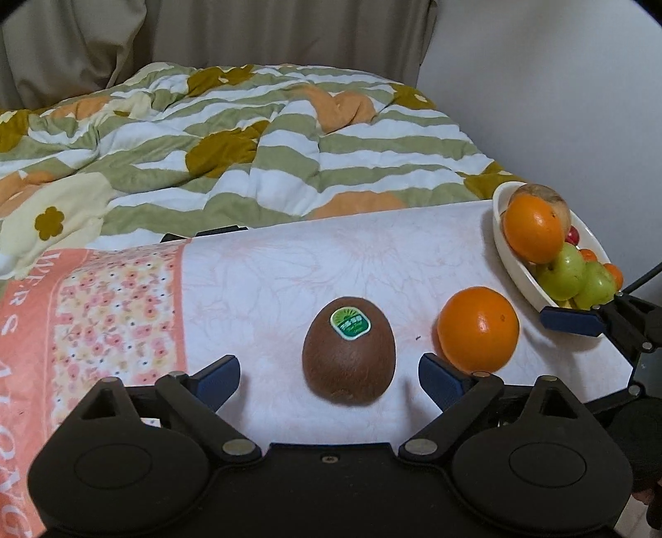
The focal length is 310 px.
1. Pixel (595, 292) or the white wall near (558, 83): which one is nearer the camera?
pixel (595, 292)
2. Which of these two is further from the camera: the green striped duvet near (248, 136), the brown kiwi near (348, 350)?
the green striped duvet
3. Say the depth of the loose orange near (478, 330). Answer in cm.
approximately 17.0 cm
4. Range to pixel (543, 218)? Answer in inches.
approximately 7.7 in
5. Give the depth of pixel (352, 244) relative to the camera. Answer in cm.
approximately 24.3 cm
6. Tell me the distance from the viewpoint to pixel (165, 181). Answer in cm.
approximately 49.7 cm
